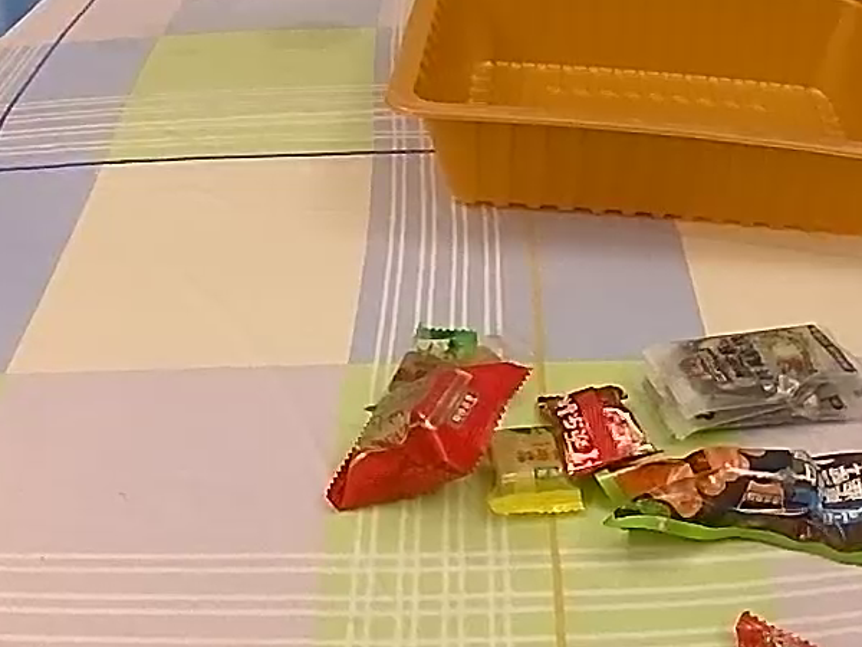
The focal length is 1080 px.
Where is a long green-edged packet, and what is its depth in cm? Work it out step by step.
Position in the image: (846, 506)
Edge pixels: (761, 540), (764, 450)
Span in pixels = sqrt((764 - 761)^2 + (540 - 450)^2) = 90 px
Physical span ≈ 3.1 cm
Distance from the camera = focal length * physical span / span in pixels = 1080 * 3.1 / 90 = 37.2 cm
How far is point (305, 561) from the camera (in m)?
0.345
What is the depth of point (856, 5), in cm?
59.4
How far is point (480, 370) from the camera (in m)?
0.361
